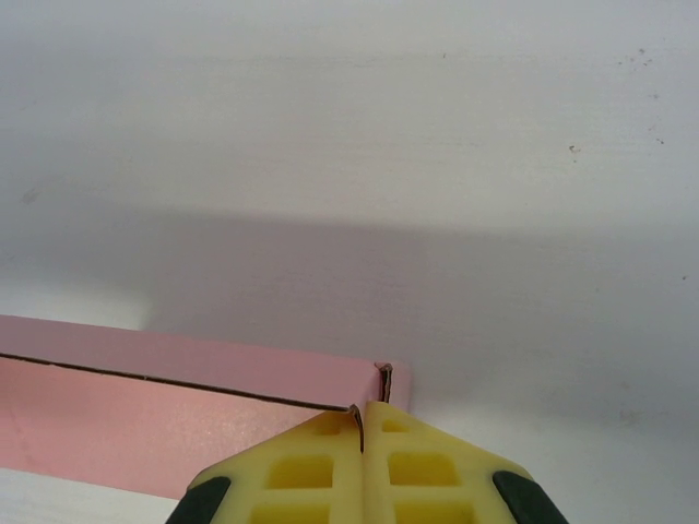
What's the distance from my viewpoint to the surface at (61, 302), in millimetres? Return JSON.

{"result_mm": 251}

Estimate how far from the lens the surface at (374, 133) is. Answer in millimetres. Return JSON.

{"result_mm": 250}

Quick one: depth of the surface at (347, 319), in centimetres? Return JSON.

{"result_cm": 21.9}

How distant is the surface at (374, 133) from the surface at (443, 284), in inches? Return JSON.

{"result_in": 3.9}

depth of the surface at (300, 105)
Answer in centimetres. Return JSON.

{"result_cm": 26.4}

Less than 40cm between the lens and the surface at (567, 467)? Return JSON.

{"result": true}

